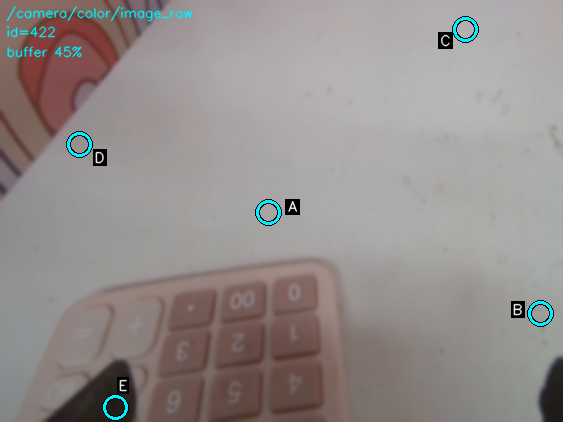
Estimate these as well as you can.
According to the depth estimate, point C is 272 mm from the camera.
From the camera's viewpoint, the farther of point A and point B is point A.
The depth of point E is 99 mm.
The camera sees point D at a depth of 279 mm.
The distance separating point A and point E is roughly 131 mm.
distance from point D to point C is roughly 273 mm
